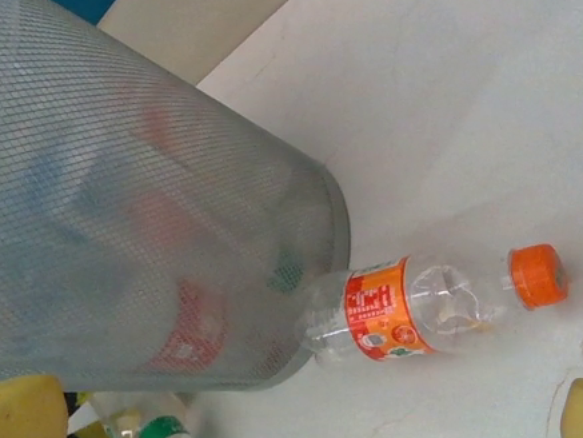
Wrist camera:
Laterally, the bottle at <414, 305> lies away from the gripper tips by 2.1 in to the right.
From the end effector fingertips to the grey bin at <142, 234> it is 8.5 in.
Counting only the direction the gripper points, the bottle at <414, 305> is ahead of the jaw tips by 6.2 in.
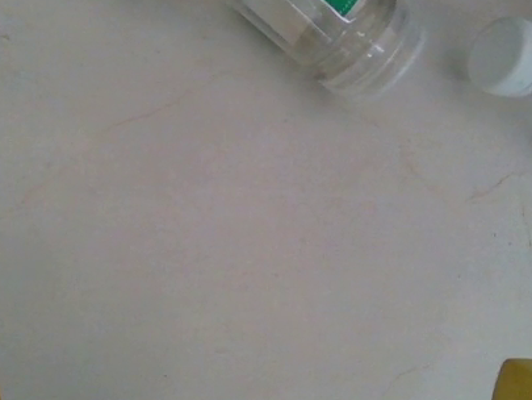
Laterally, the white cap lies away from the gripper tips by 4.3 in to the right.
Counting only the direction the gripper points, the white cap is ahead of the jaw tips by 5.7 in.
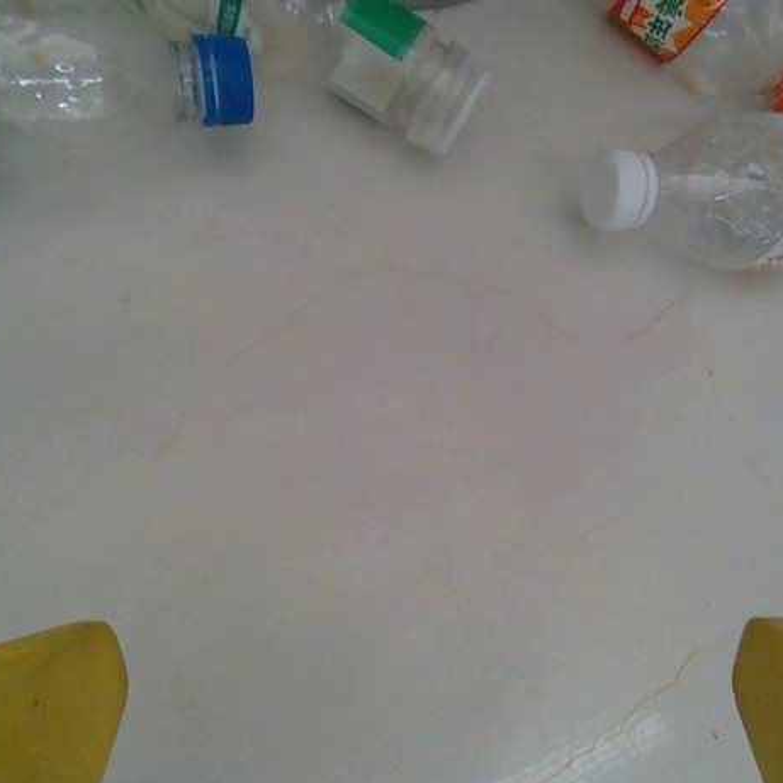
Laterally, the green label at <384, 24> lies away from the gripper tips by 0.6 in to the left.
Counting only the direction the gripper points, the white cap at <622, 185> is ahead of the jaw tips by 8.1 in.
